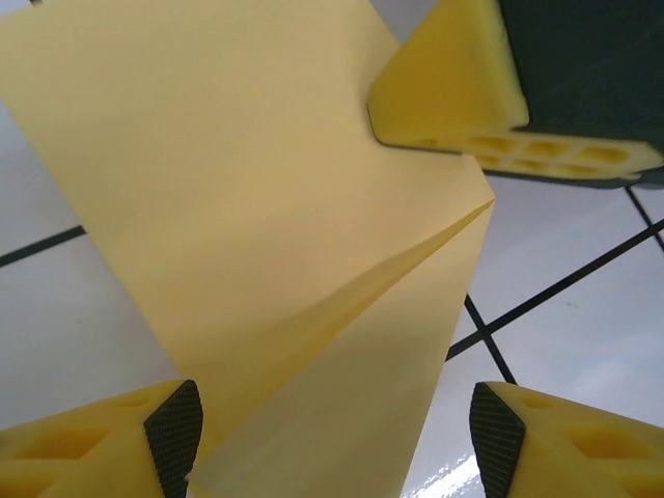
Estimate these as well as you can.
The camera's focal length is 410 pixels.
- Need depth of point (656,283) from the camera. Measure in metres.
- 0.180 metres
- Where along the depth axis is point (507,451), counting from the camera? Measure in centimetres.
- 7.6 centimetres
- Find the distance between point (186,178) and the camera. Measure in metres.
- 0.102 metres
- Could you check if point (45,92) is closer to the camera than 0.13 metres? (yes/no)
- yes
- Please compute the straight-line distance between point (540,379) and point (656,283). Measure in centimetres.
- 7.4 centimetres
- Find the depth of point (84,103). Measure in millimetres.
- 101 millimetres
